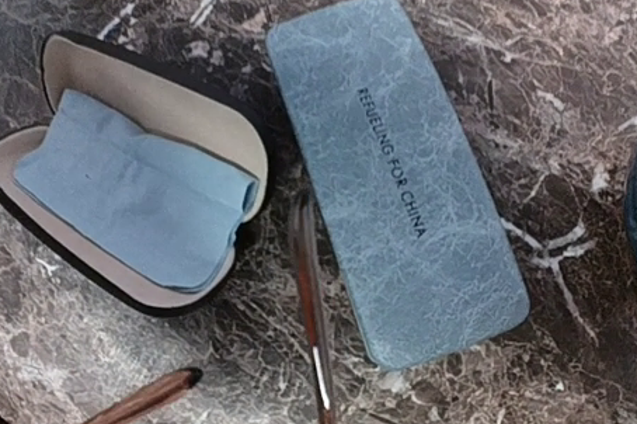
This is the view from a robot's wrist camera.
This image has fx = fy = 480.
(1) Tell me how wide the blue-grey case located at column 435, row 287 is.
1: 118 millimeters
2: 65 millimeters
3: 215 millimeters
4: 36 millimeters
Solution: 2
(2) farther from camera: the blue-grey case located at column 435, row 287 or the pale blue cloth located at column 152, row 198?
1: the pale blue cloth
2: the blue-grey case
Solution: 1
